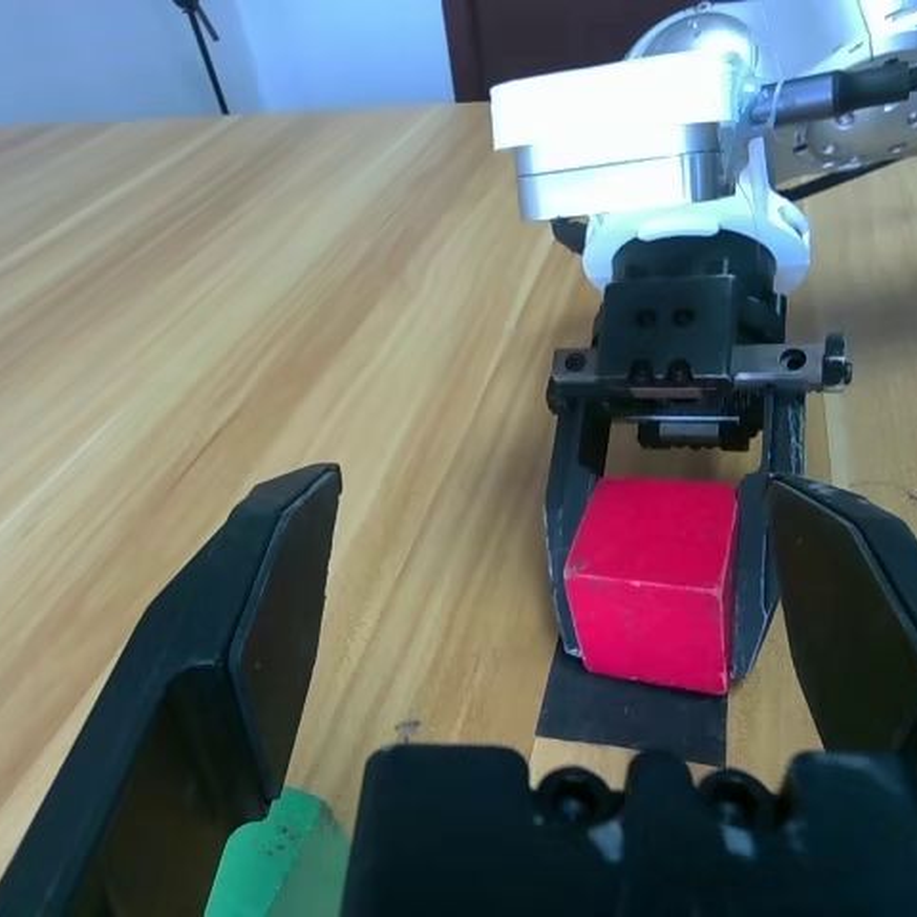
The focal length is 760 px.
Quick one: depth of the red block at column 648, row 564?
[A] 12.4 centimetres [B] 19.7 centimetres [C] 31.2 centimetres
[B]
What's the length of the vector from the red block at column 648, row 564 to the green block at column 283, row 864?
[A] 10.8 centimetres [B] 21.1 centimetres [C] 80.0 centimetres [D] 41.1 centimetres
[A]
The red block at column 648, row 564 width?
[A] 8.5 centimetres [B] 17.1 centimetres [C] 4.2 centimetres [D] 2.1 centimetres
[C]
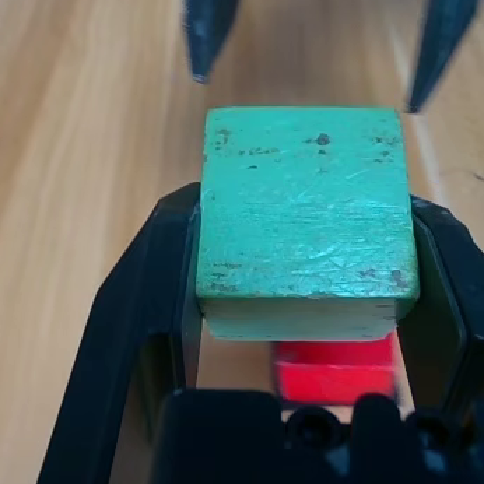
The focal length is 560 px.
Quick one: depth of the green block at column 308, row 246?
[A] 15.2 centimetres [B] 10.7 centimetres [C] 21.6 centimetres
[B]
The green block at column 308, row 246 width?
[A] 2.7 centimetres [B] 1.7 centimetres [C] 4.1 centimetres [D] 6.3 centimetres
[C]
